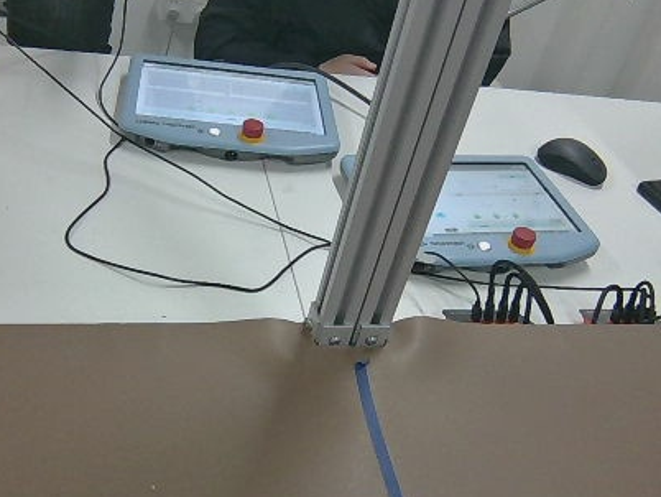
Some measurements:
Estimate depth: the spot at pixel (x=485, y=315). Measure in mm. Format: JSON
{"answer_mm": 827}
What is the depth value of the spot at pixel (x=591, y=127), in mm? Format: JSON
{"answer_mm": 1337}
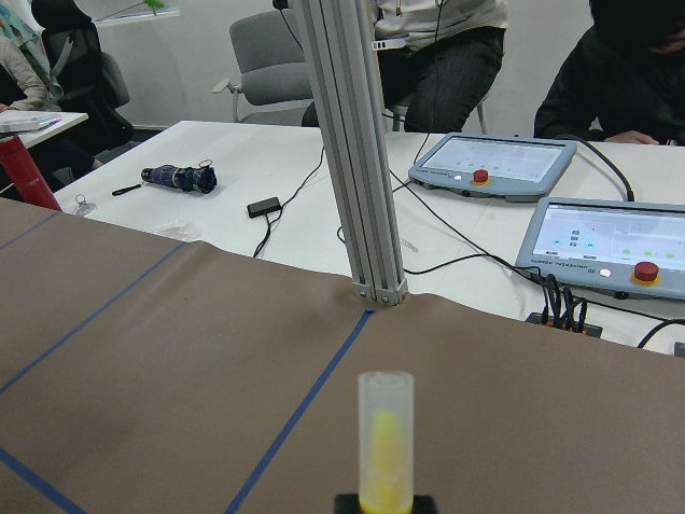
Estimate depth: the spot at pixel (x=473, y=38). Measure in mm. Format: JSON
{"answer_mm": 1439}
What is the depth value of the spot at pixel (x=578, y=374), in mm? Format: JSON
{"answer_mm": 509}
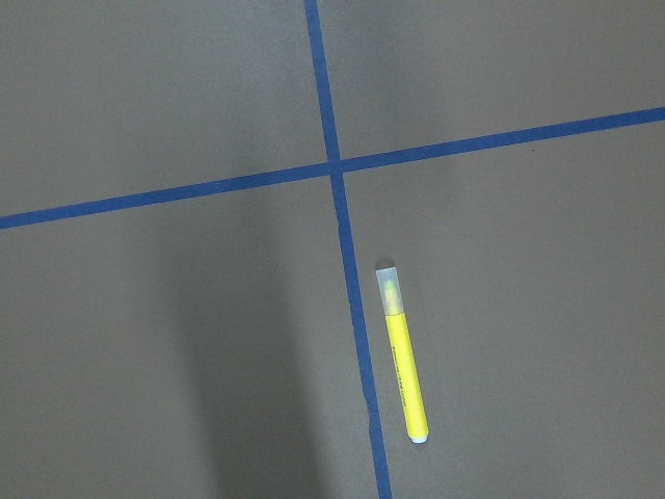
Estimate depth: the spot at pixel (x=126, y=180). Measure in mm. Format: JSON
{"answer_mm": 386}
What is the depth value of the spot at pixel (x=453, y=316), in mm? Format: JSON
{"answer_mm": 373}
